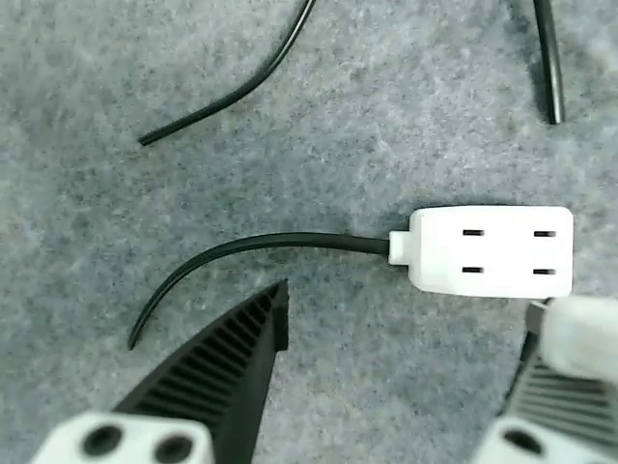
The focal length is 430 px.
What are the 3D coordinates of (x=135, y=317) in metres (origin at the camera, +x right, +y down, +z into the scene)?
(-0.071, 0.035, 0.181)

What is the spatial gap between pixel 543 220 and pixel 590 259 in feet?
0.103

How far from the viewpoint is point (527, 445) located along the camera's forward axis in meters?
0.062

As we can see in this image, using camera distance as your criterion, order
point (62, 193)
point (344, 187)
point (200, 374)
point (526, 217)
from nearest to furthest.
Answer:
point (200, 374)
point (526, 217)
point (344, 187)
point (62, 193)

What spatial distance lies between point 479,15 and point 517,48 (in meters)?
0.017

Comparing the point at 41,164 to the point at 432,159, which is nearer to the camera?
the point at 432,159

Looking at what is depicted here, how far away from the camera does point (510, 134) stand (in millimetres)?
152

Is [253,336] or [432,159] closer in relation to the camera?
[253,336]

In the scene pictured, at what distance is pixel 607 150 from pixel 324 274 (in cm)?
10.5

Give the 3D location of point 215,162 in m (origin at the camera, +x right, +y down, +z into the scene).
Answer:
(-0.036, -0.027, 0.170)

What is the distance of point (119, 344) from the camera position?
0.602 ft

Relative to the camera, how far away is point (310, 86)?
0.531ft

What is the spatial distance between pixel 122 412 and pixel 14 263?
147 millimetres

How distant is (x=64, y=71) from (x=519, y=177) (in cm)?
18.0

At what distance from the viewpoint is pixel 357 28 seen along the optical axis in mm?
158

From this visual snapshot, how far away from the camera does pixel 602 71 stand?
145 millimetres

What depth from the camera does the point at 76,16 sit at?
6.84 inches

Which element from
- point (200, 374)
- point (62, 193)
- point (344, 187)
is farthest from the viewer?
point (62, 193)

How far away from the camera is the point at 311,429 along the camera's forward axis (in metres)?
0.173

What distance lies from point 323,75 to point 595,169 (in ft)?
0.326

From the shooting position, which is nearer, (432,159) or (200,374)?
(200,374)

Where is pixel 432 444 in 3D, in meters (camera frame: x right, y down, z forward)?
(0.047, 0.081, 0.168)

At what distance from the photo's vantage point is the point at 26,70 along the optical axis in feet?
0.589
